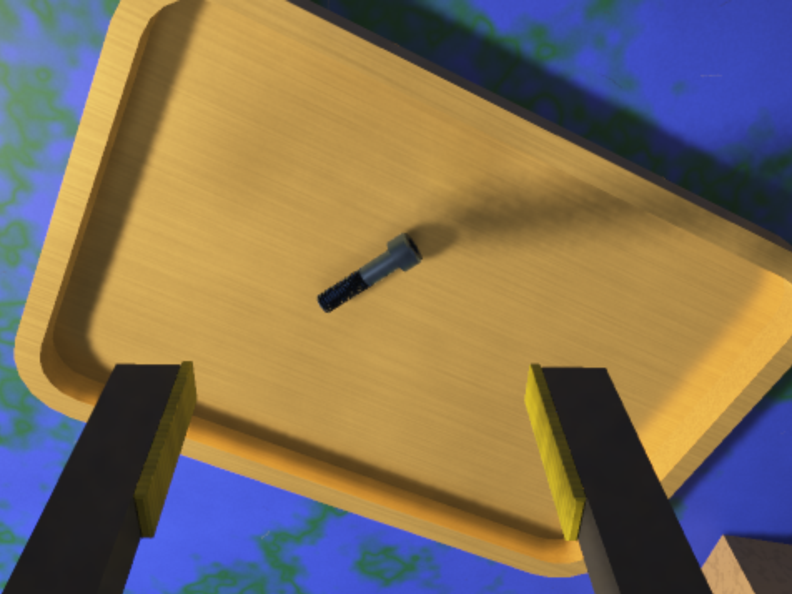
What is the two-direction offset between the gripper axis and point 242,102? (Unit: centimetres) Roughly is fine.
left: 3 and up: 4

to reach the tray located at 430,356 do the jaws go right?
Yes.

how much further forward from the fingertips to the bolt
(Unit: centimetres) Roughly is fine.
5

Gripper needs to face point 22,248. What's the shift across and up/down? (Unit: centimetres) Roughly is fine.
left: 9 and up: 0

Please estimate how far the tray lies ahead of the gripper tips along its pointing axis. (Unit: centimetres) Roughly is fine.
5

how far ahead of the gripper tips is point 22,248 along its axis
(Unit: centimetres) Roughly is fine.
6

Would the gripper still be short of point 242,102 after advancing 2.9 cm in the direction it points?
Yes.

